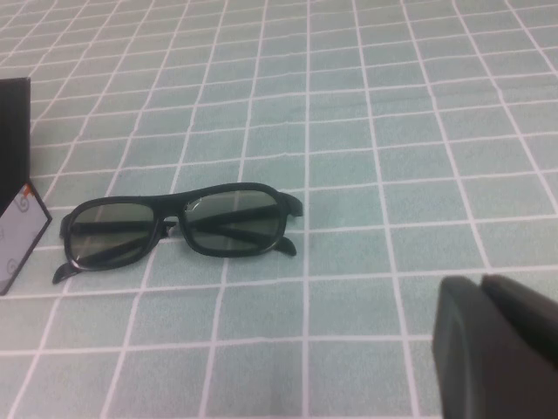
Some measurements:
dist pixel (68, 193) to the case seen at (16, 235)?
~58 millimetres
Relative to the camera, is pixel (324, 140) nearer than pixel (146, 269)? Yes or no?
No
what is distance of pixel (286, 225) to the camera
~344 millimetres
What's the z-distance of the case seen at (16, 235) from the camera?
~359 millimetres
Can you tell how far pixel (178, 67) is from the camera?
~537 millimetres
How far away from the viewer does pixel (167, 108) sit?
~478 millimetres
